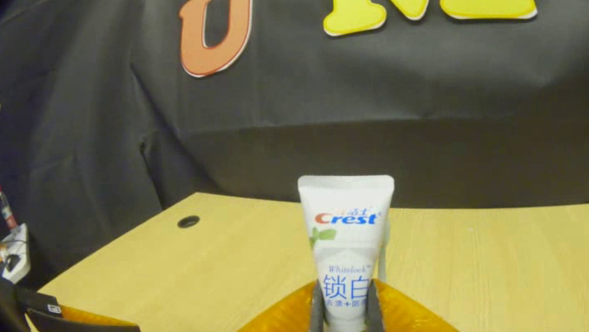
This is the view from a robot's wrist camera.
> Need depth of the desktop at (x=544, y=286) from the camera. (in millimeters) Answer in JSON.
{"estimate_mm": 172}
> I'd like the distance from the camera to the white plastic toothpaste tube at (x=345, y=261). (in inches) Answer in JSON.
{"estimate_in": 4.3}
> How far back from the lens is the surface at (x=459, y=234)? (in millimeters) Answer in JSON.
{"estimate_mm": 334}
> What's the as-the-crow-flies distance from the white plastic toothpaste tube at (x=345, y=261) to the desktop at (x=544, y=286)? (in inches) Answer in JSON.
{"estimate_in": 11.5}
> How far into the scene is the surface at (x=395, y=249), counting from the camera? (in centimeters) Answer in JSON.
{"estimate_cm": 35.1}
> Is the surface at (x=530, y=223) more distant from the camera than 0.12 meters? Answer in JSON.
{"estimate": true}
